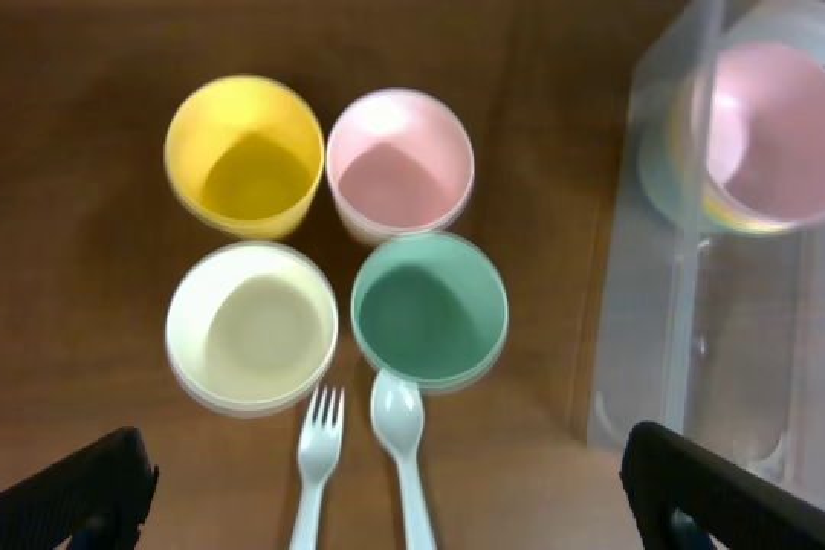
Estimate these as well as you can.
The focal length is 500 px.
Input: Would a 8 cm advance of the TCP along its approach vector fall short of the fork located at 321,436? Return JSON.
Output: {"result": true}
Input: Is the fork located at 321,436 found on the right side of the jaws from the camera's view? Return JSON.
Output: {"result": false}
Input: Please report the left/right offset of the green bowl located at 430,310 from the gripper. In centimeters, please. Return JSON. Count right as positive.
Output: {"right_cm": 2.3}
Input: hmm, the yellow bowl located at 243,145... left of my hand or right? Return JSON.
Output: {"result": "left"}
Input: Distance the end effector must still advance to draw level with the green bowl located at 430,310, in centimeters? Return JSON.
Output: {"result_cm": 20.4}
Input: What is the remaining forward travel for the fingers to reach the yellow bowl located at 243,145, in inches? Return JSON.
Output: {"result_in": 9.3}
